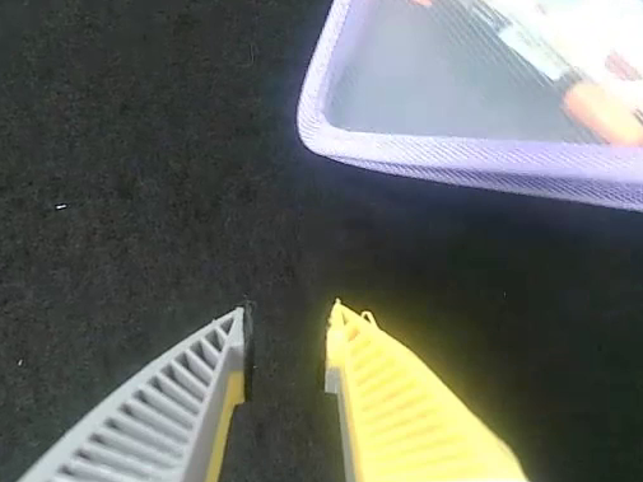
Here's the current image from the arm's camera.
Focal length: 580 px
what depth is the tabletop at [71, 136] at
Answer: 0.237 metres
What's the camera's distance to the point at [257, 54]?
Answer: 0.251 metres
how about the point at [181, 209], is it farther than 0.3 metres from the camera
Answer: nope
